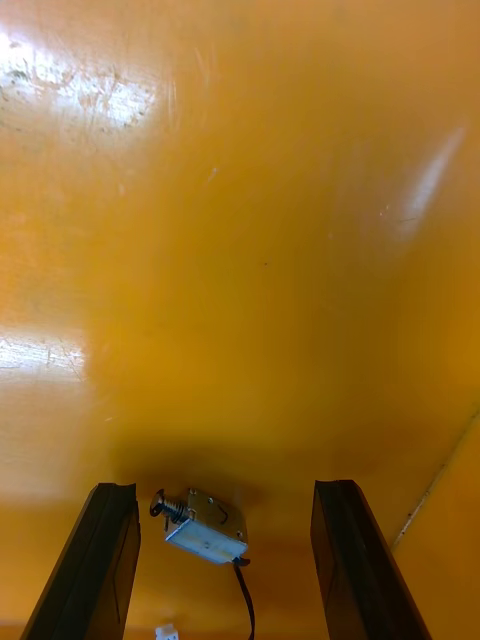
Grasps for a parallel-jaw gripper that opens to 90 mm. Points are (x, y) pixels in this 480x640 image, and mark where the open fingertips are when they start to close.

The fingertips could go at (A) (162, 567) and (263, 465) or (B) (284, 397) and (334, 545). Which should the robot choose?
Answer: A

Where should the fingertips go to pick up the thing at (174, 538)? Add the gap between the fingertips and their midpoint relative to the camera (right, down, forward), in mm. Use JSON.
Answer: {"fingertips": [[164, 549], [234, 476]], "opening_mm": 34, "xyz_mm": [-9, 57, 110]}

